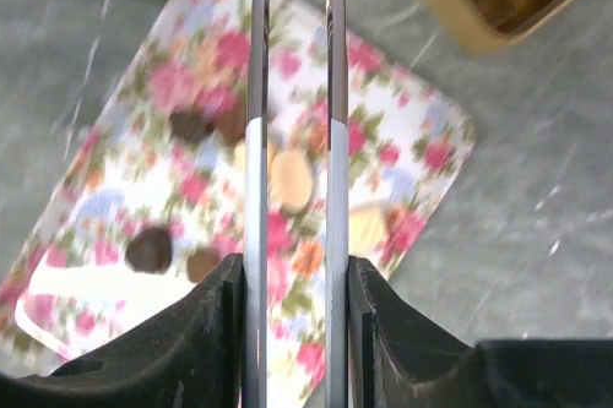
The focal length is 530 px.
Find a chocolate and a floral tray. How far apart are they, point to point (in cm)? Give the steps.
Chocolate: at (150, 248), depth ≈ 34.7 cm
Floral tray: at (144, 178), depth ≈ 35.6 cm
Offset across the image ≈ 4.7 cm
Depth offset = 35.6 - 34.7 = 0.9 cm
Total distance = √(offset across the image² + depth offset²) = √(4.7² + 0.9²) = 4.8 cm
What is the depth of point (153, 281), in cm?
36.3
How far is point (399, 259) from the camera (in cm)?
35.0
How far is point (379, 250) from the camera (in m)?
0.361
